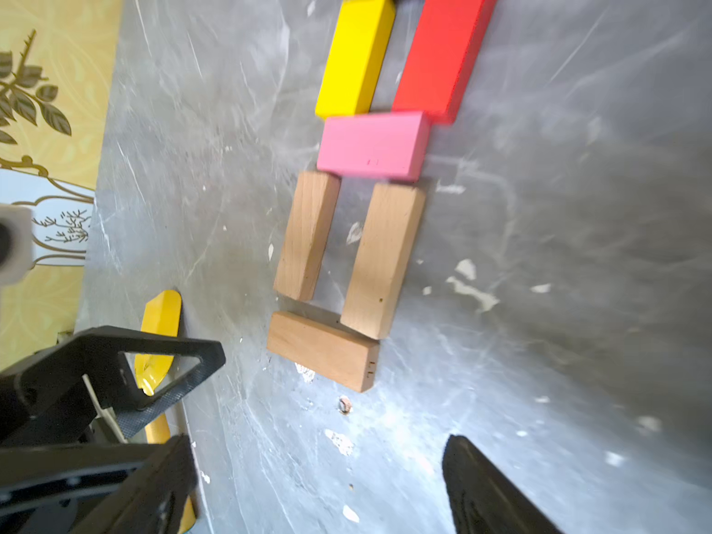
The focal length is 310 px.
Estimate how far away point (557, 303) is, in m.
0.13
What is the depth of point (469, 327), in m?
0.15
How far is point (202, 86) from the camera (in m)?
0.29
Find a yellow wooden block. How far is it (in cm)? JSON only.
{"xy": [364, 25], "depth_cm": 17.0}
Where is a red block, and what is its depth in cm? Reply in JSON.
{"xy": [453, 24], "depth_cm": 14.2}
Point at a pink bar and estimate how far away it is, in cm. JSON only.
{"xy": [370, 145], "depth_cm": 16.6}
